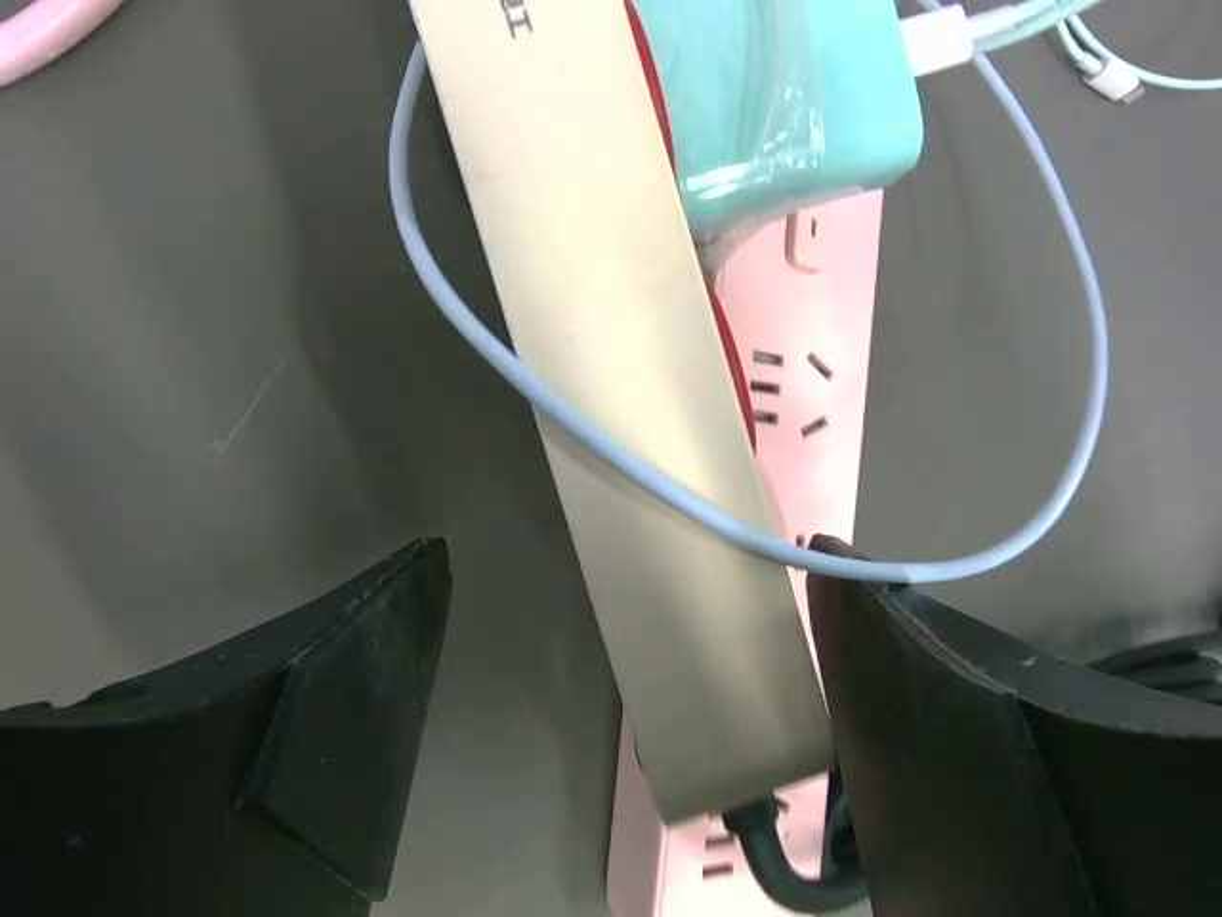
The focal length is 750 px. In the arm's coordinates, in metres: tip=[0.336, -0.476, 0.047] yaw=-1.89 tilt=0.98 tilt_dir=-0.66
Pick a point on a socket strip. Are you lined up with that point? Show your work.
Socket strip: pixel (795, 287)
Going straight down, the gripper lands at: (625, 555)
Gap right in the image ≈ 0.038 m
Gap up in the image ≈ 0.057 m
Image right, in the arm's axes = (cos(yaw), sin(yaw)) = (cos(-1.89), sin(-1.89)) = (-0.314, -0.949)
Image up, in the arm's axes = (-sin(yaw), cos(yaw)) = (0.949, -0.314)
Move = gap right × image right + gap up × image up = 0.038 × (-0.314, -0.949) + 0.057 × (0.949, -0.314) = (0.042, -0.054) m
Goal = tip + move = (0.336, -0.476) + (0.042, -0.054) = (0.378, -0.530) m
Distance to move = √(0.042² + (-0.054)²) = 0.068 m
Lined up (within 0.02 m)? 0.068 ≥ 0.02, so no
